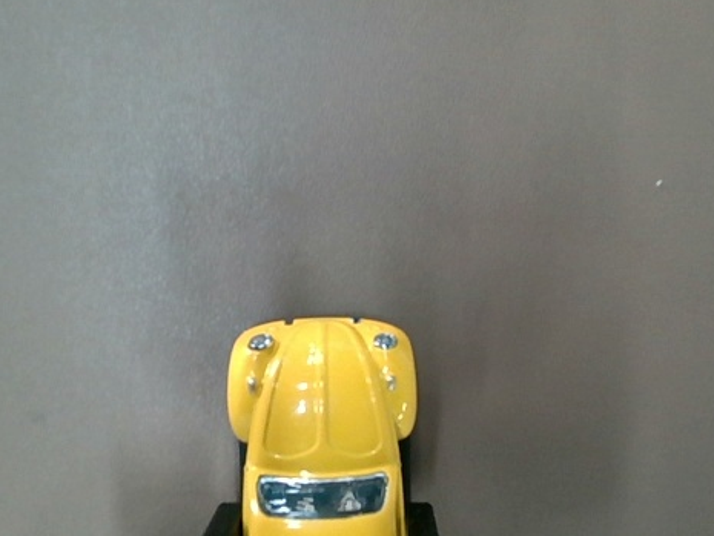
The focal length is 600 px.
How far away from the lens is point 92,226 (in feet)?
0.52

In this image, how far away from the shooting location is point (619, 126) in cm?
17.2

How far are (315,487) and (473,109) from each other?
0.11m

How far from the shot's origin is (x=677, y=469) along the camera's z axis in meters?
0.17

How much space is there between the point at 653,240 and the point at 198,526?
153 mm

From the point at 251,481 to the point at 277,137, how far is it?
0.294ft

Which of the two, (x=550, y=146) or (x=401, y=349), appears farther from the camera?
(x=550, y=146)

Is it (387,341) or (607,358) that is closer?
(387,341)

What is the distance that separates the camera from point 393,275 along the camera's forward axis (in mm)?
166

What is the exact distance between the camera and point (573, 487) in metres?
0.17

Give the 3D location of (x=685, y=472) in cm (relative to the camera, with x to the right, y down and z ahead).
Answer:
(9.8, 6.1, 17.2)

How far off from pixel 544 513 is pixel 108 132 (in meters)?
0.16

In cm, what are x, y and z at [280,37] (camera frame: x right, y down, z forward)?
(-2.1, -6.2, 16.5)

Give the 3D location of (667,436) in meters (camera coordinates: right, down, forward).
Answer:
(0.092, 0.050, 0.172)

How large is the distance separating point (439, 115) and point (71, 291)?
0.11 m

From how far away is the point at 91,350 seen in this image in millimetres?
159

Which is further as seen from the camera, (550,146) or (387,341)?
(550,146)

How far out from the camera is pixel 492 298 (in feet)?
0.55

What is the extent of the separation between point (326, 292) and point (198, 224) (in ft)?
0.13

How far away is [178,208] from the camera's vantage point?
162 millimetres

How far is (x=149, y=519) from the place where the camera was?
0.16 m
